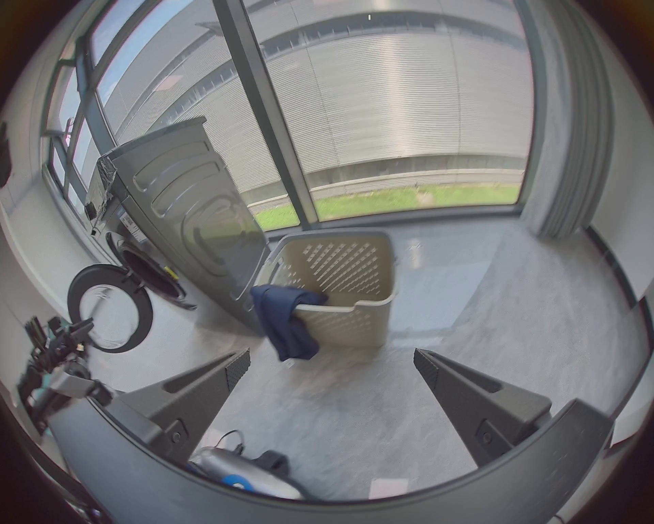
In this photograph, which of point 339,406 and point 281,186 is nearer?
point 339,406

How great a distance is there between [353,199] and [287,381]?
993 mm

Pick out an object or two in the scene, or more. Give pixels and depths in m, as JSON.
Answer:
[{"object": "garment", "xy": [286, 320], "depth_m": 0.404}]

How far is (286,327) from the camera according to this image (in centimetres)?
41.8

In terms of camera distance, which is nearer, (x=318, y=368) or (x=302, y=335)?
(x=302, y=335)

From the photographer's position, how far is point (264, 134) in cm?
66.7

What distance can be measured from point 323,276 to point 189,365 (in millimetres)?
858

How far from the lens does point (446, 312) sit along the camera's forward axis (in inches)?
23.41

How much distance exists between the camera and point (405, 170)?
0.867m

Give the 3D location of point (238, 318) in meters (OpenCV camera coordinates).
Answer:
(-0.323, 0.210, 0.587)

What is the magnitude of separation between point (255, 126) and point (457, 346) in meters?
1.304

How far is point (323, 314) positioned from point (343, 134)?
84.3 cm

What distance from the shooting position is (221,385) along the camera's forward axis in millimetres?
66

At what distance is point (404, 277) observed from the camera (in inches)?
30.08

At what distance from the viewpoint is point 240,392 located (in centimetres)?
57.4

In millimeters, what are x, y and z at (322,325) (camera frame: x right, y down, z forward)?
(-15, 181, 481)

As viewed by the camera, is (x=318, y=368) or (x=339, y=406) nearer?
(x=339, y=406)

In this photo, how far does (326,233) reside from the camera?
55.7cm
